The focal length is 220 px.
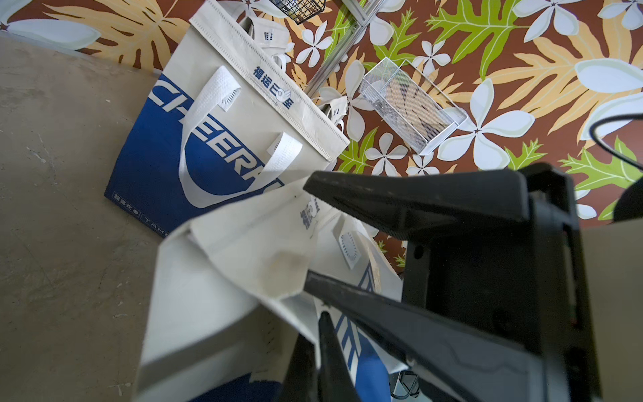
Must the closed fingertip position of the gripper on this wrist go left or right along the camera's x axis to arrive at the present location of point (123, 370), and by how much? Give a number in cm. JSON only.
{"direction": "left", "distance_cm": 20.1}

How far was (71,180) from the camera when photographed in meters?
0.29

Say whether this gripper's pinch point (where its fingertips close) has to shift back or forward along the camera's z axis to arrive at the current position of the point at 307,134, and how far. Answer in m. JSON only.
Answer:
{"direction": "forward", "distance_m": 0.159}

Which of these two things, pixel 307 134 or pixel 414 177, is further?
pixel 307 134

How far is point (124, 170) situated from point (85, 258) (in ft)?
0.34

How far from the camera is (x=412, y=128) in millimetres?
591

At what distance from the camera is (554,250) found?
3.19 inches

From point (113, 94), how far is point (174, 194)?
276 millimetres

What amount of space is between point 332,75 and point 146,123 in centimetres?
75.3

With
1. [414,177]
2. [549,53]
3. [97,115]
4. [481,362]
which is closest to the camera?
[481,362]

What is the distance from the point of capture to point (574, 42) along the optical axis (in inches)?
20.24

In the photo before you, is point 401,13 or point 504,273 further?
point 401,13

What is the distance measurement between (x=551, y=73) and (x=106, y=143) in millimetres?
928

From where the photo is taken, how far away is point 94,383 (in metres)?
0.21

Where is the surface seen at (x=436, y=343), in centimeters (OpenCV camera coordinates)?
(3.6, 4.2, 6.9)

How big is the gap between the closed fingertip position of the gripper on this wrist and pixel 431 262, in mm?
65

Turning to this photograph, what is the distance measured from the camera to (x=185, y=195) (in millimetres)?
287

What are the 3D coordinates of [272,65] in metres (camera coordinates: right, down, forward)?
(-0.049, -0.131, 0.239)

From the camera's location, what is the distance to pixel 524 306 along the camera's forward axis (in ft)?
0.25

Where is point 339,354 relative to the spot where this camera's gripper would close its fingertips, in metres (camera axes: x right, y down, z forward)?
(0.006, -0.005, -0.025)

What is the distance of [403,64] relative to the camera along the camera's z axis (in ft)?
2.38

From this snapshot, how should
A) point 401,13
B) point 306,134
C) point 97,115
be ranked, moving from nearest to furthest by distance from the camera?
point 306,134
point 97,115
point 401,13

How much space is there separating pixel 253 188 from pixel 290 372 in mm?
221

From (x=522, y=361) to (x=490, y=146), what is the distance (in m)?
0.71

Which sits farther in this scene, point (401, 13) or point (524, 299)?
point (401, 13)

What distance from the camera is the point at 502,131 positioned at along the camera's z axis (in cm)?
60.3

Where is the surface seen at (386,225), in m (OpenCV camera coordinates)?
(0.036, 0.015, 0.121)
